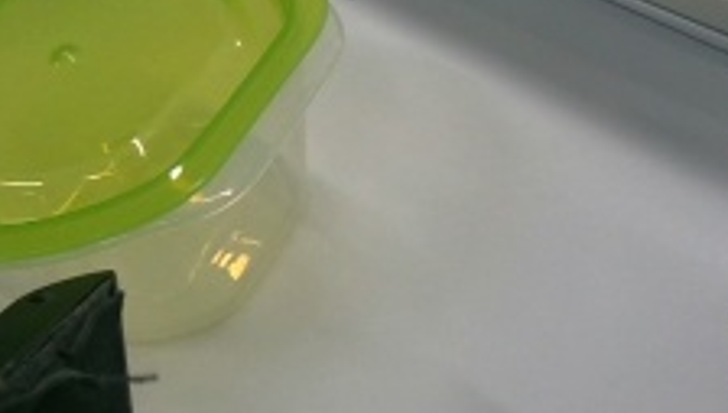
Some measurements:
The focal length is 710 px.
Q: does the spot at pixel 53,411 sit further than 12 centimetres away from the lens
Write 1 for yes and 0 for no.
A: 0
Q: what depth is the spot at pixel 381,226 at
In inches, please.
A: 7.2 inches
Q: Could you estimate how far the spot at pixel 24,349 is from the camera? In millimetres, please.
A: 71 millimetres
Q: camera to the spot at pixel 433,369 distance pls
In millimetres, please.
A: 157 millimetres
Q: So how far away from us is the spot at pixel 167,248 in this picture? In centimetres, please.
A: 18.4 centimetres
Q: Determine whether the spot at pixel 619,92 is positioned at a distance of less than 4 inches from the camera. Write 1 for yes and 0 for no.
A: 0
